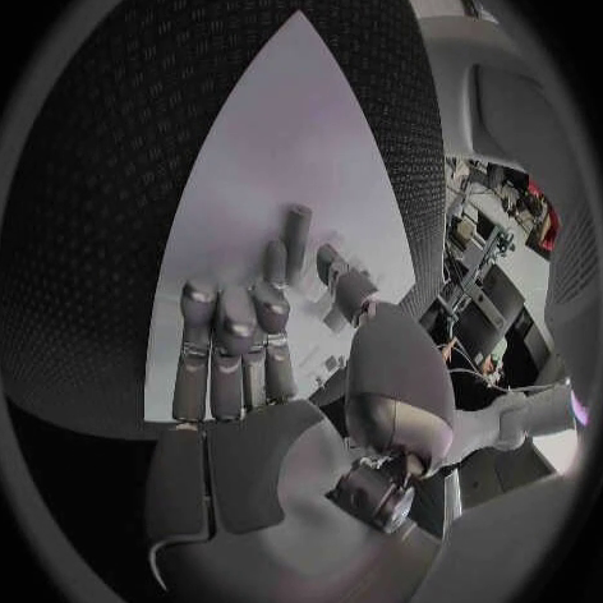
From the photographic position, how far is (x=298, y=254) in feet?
0.428

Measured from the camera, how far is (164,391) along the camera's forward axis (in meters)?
0.158

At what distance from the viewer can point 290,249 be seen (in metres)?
0.127

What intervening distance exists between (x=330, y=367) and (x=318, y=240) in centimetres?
20.7

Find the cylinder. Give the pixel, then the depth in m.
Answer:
[295,240], 0.121 m

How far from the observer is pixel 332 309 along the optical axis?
0.179 meters

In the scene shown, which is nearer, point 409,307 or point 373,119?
point 373,119

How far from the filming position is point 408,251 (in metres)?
0.232

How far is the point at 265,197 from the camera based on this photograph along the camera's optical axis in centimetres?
10.1

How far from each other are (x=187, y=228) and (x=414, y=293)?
1.492 ft

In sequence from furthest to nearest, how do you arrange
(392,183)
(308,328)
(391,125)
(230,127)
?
(308,328), (392,183), (391,125), (230,127)

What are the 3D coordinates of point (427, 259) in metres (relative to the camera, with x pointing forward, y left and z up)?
(0.306, -0.268, 0.070)

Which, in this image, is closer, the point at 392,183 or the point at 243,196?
the point at 243,196

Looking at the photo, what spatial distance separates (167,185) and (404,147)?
20.1 cm

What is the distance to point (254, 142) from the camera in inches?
3.11

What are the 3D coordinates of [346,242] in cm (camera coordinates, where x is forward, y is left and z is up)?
(15.9, -4.4, 4.6)

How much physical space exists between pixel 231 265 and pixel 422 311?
0.664 meters

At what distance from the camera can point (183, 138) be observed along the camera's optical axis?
0.061 m
